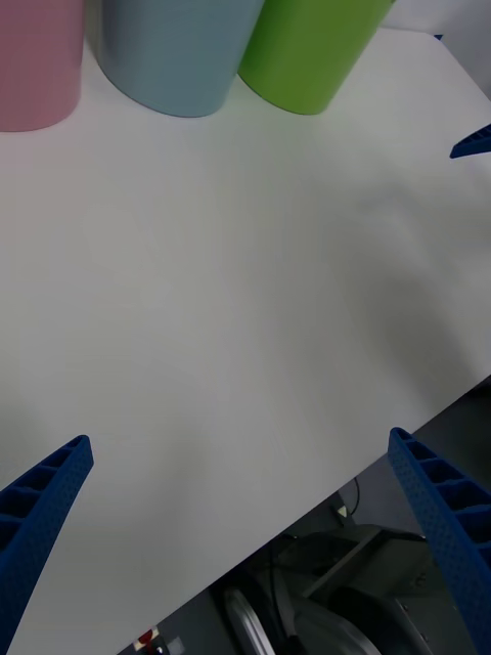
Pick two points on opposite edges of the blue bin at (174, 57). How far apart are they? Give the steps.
Real size ~ 14.5 cm
Opposite edges: (99, 58), (240, 58)
Size in the image = 240 - 99 = 141 px
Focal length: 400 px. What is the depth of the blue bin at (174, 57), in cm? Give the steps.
Distance from the camera = focal length * real size / size in the image = 400 * 14.5 / 141 = 41.1 cm
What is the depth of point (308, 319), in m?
0.385
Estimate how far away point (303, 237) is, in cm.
43.1
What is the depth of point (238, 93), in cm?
49.8
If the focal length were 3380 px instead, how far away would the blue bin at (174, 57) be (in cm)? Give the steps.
Distance from the camera = focal length * real size / size in the image = 3380 * 14.5 / 141 = 347.6 cm
